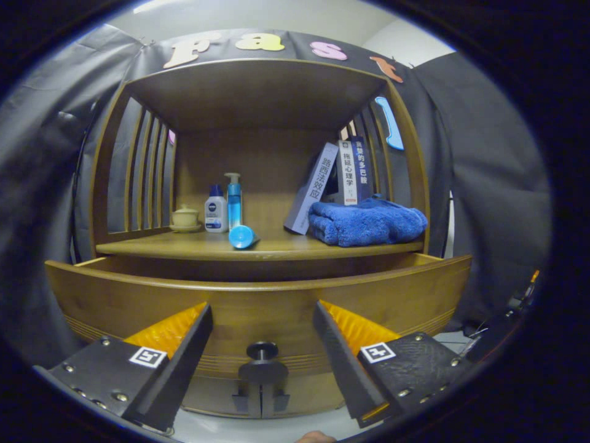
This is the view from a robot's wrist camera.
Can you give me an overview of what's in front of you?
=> A wooden cabinet with slatted sides stands in front of dark cloth, with an open drawer below its shelf. The shelf holds a small lidded cup, some bottles, a blue tube, books and a folded blue towel. Colourful letters are fixed above the cabinet, and your two gripper fingers reach in from the bottom.
What is the direct line distance between the blue towel seen at (365, 223) and the point seen at (258, 301) in cm?
=> 19 cm
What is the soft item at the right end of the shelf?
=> A folded blue towel
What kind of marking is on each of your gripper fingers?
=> Each has a square black-and-white marker on it.
How far away does the blue towel seen at (365, 223) sit from the point where this was shot in cm?
=> 27 cm
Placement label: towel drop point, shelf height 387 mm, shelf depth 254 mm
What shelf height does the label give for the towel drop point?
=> 387 mm
